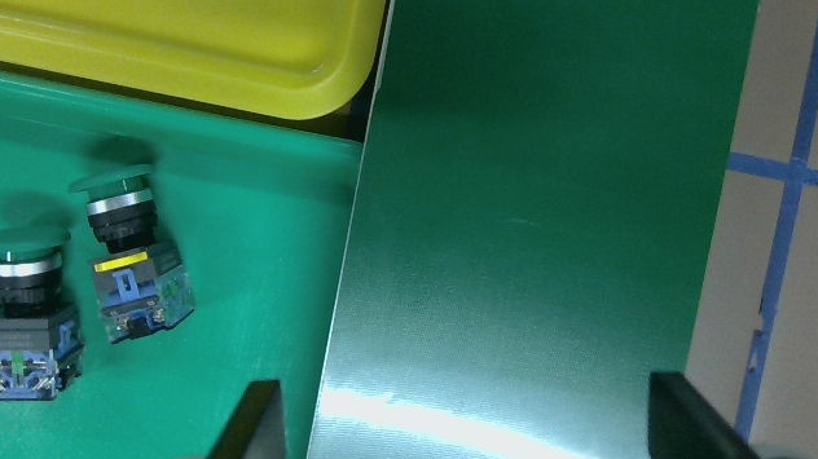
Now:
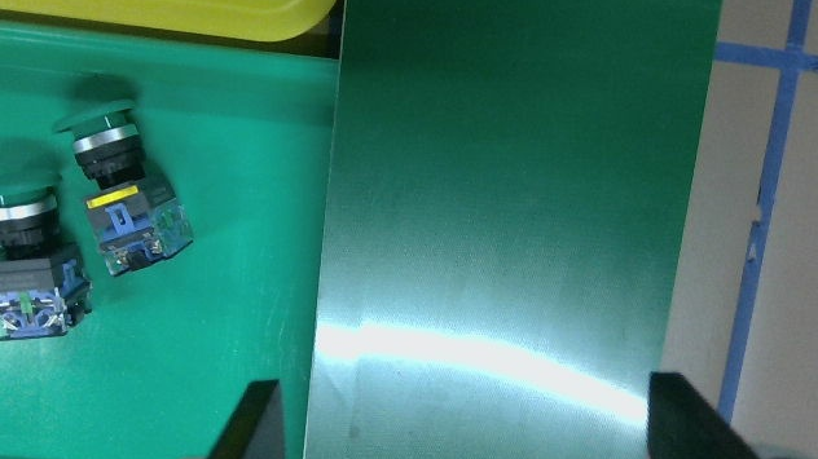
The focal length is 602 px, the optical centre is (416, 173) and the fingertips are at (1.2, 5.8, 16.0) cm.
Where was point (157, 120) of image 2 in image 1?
[172, 187]
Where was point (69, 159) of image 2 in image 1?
[80, 219]
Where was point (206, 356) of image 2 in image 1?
[194, 430]
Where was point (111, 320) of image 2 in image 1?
[102, 386]
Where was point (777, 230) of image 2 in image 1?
[778, 341]
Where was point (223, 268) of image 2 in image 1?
[221, 340]
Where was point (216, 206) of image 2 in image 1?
[221, 276]
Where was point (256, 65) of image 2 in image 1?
[277, 140]
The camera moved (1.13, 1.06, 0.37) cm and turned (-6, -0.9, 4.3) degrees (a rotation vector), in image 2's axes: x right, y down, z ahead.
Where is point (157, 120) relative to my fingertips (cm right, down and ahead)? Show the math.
Same point in image 1: (172, 187)
Lens distortion: small
With the camera's turn undone = (172, 187) rotated by (6, 0.9, -4.3) degrees = (182, 142)
Parallax in x = 182 - 157 = 25 px
Pixels from centre = 182 - 416 = -234 px
Depth = (focal length * move right - pixels from centre * move ahead) / parallax = (602 * 1.13 - (-234) * 0.37) / 25 = (680.26 - (-86.58)) / 25 = 766.84 / 25 = 30.7 cm
Right of the camera = (x - centre x) * depth / focal length = (157 - 416) * 30.7 / 602 = -13.2 cm
Down from the camera = (y - centre y) * depth / focal length = (120 - 173) * 30.7 / 602 = -2.7 cm
Offset = (right, down, depth) - fingertips = (-13.2, -2.7, 30.7) - (1.2, 5.8, 16.0) = (-14.4, -8.5, 14.7) cm
If I closed now, would that point be between the fingertips? no
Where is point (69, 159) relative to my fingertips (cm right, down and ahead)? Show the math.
Same point in image 1: (80, 219)
Lens distortion: small
With the camera's turn undone = (80, 219) rotated by (6, 0.9, -4.3) degrees = (96, 180)
Parallax in x = 96 - 69 = 27 px
Pixels from centre = 96 - 416 = -320 px
Depth = (focal length * move right - pixels from centre * move ahead) / parallax = (602 * 1.13 - (-320) * 0.37) / 27 = (680.26 - (-118.4)) / 27 = 798.66 / 27 = 29.6 cm
Right of the camera = (x - centre x) * depth / focal length = (69 - 416) * 29.6 / 602 = -17.1 cm
Down from the camera = (y - centre y) * depth / focal length = (159 - 173) * 29.6 / 602 = -0.7 cm
Offset = (right, down, depth) - fingertips = (-17.1, -0.7, 29.6) - (1.2, 5.8, 16.0) = (-18.3, -6.5, 13.6) cm
If I closed now, would that point be between the fingertips? no
